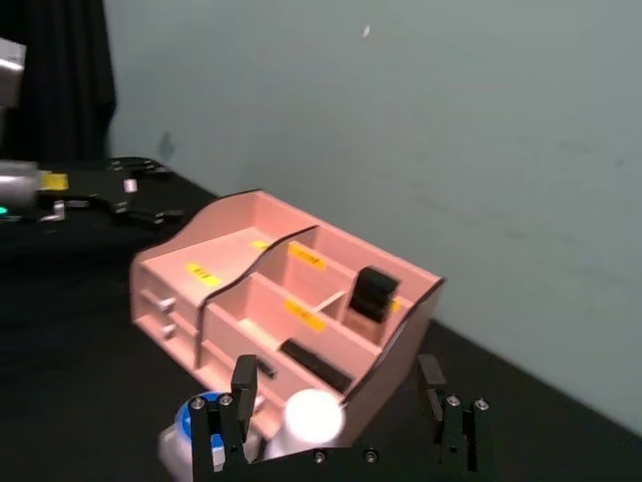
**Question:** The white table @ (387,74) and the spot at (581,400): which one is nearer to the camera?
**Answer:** White table not visible.

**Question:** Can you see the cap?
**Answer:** Yep.

